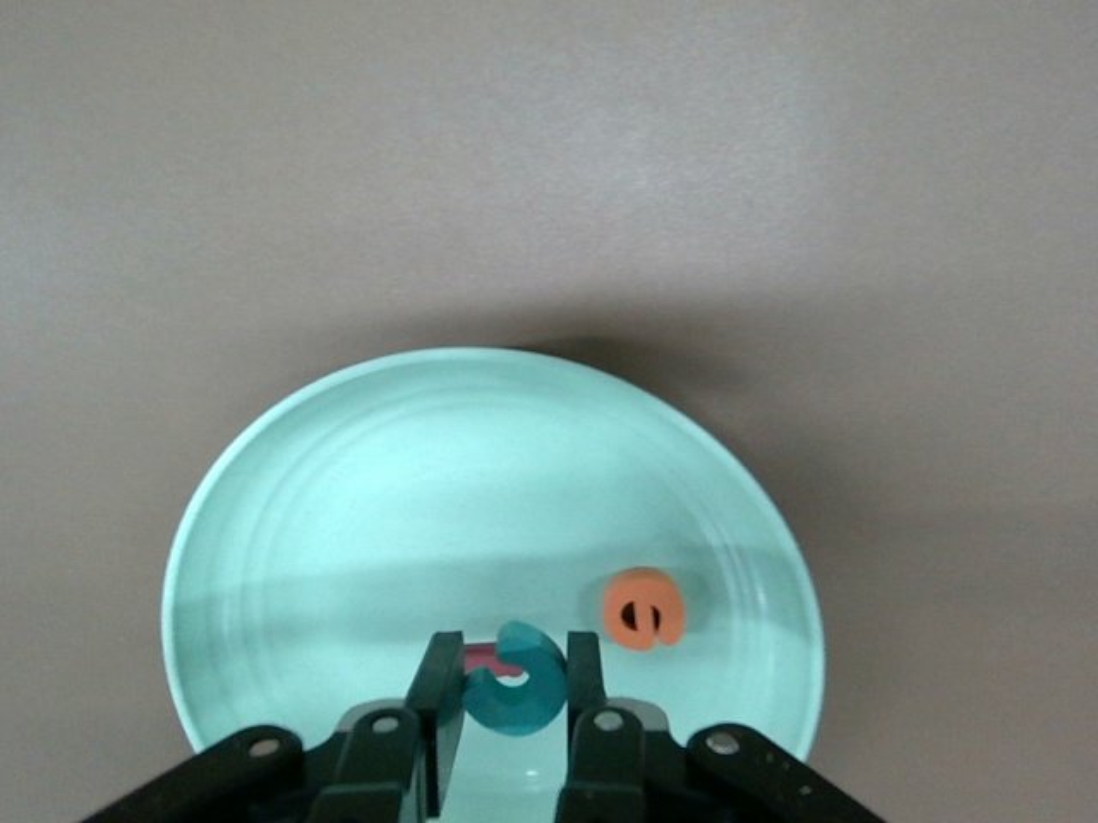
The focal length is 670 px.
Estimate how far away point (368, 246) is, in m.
0.197
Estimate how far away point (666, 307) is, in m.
0.195
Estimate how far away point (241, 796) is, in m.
0.099
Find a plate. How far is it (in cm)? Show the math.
Position in the image: (470, 489)
Endpoints: (174, 546), (800, 555)
Apparent size = √((800 - 174)² + (555 - 546)²) = 626 px
Physical size ≈ 17.9 cm
Distance = focal length × physical size / apparent size = 670 × 17.9 / 626 = 19.2 cm
